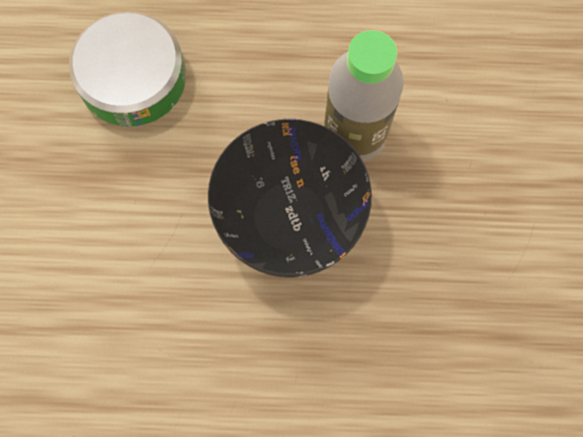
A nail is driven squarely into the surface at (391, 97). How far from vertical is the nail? 66 deg
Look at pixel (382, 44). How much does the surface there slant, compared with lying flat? 0 deg
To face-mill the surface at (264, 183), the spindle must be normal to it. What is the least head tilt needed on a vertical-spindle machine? 40 deg
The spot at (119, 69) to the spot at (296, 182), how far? 6.2 inches
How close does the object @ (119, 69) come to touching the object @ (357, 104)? 4.5 inches
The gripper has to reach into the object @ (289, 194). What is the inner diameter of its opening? 4.3 inches
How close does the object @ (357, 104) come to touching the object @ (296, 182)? 0.2 inches
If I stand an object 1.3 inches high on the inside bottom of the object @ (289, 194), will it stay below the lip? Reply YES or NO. YES
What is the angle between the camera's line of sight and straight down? 16 deg
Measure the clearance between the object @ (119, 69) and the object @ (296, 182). 2.9 inches
